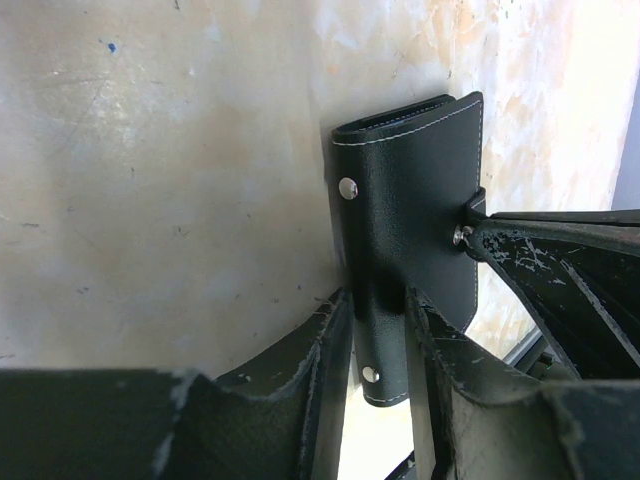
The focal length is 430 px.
Taken left-right from the claw, the wallet at x=406, y=152 is located 1.0cm to the right.
The forward distance from the fingertips along the gripper's axis to the wallet at x=406, y=152 is 2.5cm.
